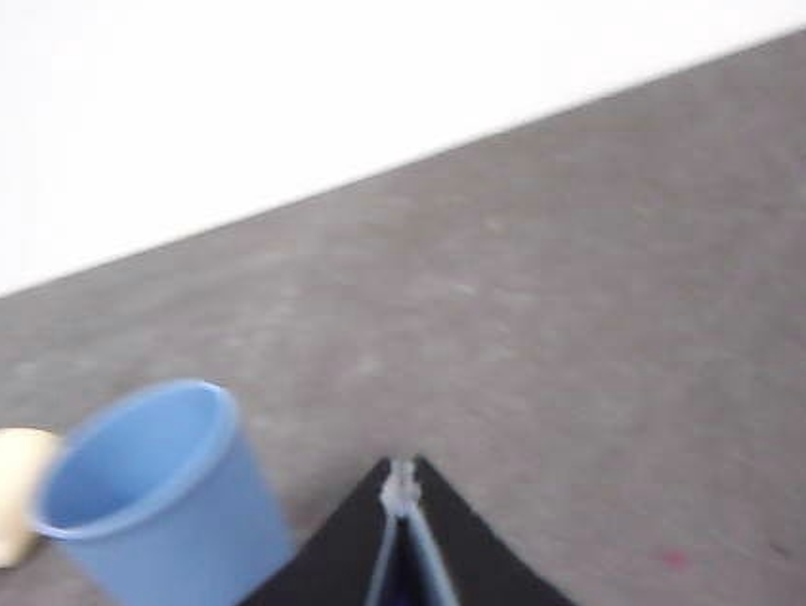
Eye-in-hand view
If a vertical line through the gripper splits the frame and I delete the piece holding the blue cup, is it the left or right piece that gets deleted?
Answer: left
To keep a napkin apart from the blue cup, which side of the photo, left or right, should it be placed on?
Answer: right
